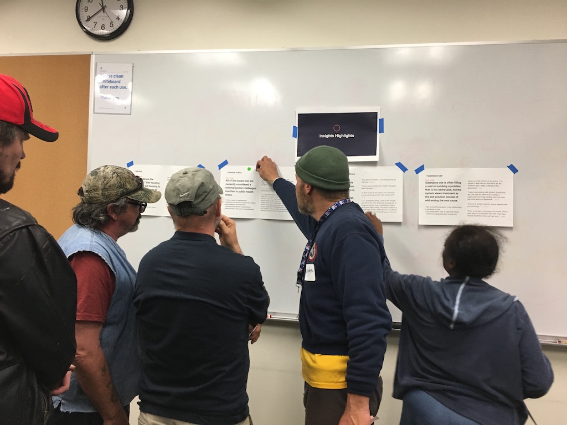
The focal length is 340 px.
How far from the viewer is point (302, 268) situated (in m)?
1.34

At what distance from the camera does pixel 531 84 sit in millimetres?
1589

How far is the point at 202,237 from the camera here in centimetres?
108

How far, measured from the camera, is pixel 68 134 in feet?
6.36

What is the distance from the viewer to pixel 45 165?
6.42 feet

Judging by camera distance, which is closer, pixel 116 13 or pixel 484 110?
pixel 484 110

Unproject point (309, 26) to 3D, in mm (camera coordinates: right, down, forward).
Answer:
(136, -984, 1800)

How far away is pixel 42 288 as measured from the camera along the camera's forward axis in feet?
2.43

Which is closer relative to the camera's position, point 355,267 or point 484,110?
point 355,267

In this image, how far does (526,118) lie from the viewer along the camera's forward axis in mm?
1589

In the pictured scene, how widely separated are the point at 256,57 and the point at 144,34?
69cm

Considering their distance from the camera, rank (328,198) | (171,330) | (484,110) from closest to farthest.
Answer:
(171,330), (328,198), (484,110)

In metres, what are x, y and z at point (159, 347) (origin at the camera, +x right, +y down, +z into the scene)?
(-0.38, 0.41, 1.04)

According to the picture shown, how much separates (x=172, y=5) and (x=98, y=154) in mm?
936

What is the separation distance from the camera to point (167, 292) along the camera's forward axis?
3.34ft

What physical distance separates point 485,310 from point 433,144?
83cm

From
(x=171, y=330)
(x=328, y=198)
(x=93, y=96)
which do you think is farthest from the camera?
(x=93, y=96)

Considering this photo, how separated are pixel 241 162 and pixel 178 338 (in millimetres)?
1013

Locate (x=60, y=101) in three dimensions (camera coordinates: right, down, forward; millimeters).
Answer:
(-1274, -635, 1943)

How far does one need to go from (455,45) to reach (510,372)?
1438 mm

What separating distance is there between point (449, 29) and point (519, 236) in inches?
42.2

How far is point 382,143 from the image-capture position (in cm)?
168

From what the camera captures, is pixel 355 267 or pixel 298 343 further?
pixel 298 343
